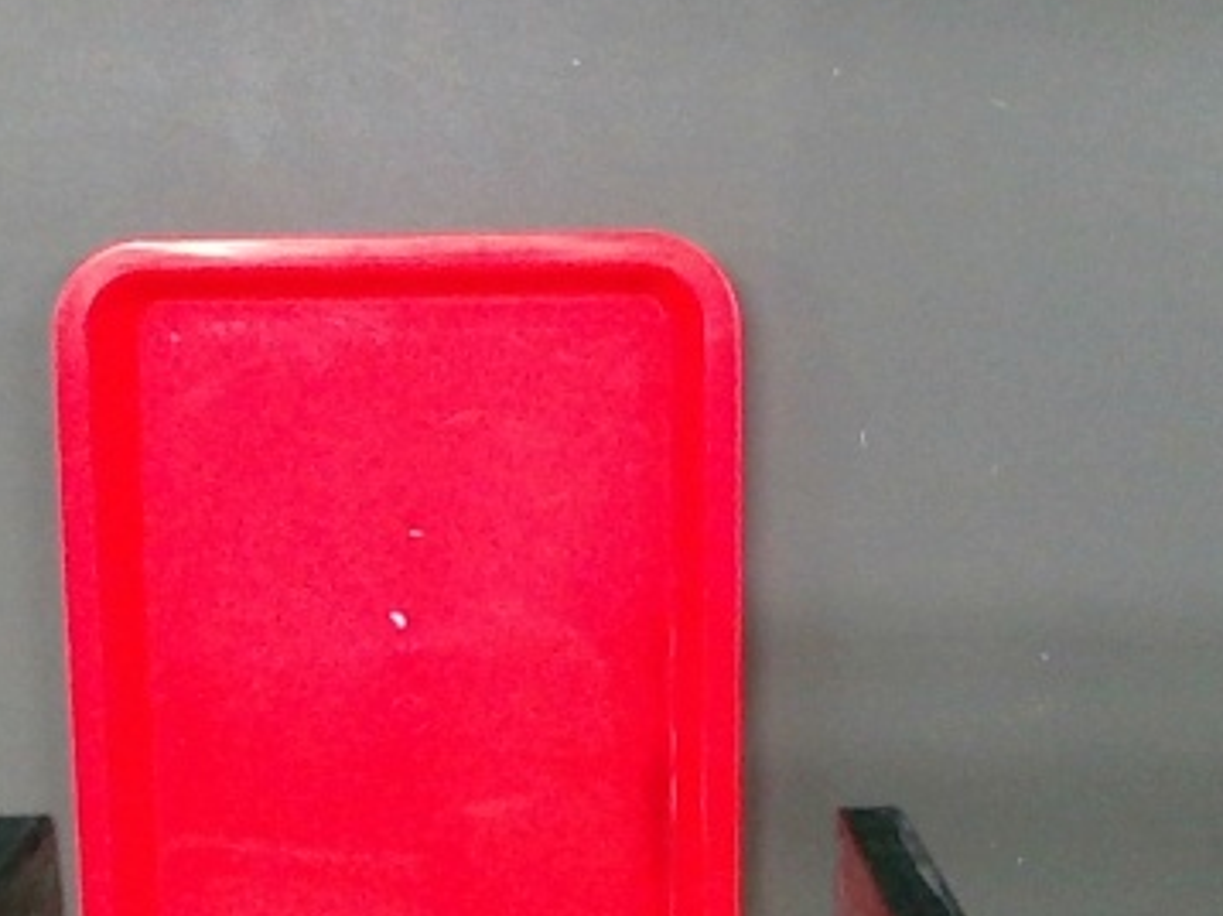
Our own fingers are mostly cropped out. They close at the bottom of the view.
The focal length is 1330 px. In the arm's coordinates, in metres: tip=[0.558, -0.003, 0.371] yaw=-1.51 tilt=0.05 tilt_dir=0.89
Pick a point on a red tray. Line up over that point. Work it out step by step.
Red tray: pixel (401, 493)
Going straight down, the gripper lands at: (550, 503)
Error right in the picture: about -0.061 m
Error up in the picture: about 0.005 m
Picture right, in the arm's axes = (cos(yaw), sin(yaw)) = (cos(-1.51), sin(-1.51)) = (0.061, -0.998)
Picture up, in the arm's axes = (-sin(yaw), cos(yaw)) = (0.998, 0.061)
Move = error right * picture right + error up * picture up = -0.061 * (0.061, -0.998) + 0.005 * (0.998, 0.061) = (0.001, 0.061) m
Target = tip + move = (0.558, -0.003) + (0.001, 0.061) = (0.559, 0.058) m
Length of the move = sqrt(0.001^2 + 0.061^2) = 0.061 m
Already lined up (within 0.02 m)? 0.061 >= 0.02, so no
